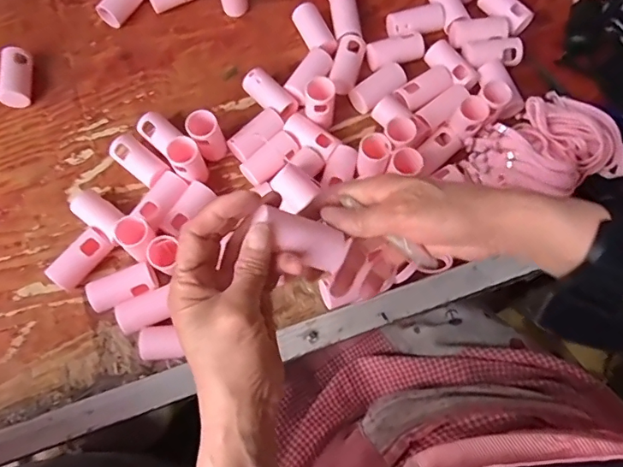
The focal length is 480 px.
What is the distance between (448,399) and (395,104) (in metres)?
0.310

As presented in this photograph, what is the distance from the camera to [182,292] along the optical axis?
29.1 cm

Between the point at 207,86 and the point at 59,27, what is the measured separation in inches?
8.16

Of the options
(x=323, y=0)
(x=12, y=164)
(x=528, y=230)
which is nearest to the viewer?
(x=528, y=230)

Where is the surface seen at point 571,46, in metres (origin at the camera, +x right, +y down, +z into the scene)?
(0.304, -0.219, 0.561)

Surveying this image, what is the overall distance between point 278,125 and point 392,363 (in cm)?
28.7

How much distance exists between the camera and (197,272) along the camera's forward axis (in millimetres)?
297

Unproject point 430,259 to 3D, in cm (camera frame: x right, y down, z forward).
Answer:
(9.1, 2.0, 36.5)

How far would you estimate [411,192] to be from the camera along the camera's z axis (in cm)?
31.2

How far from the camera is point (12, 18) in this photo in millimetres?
603

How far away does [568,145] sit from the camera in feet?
1.591

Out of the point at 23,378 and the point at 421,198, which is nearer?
the point at 421,198

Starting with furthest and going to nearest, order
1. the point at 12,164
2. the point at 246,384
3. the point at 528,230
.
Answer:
1. the point at 12,164
2. the point at 528,230
3. the point at 246,384

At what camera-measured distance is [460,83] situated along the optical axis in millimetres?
543

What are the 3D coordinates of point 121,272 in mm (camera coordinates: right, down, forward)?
(-191, 39, 484)

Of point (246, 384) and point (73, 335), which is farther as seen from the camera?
point (73, 335)

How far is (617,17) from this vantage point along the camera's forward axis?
1.896ft

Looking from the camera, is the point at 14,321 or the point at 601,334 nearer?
the point at 601,334

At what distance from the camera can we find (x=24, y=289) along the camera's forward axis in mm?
494

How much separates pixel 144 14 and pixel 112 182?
227mm

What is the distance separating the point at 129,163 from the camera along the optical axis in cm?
51.3

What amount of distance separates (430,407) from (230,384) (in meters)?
0.237

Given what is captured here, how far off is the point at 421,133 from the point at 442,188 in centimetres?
23.1
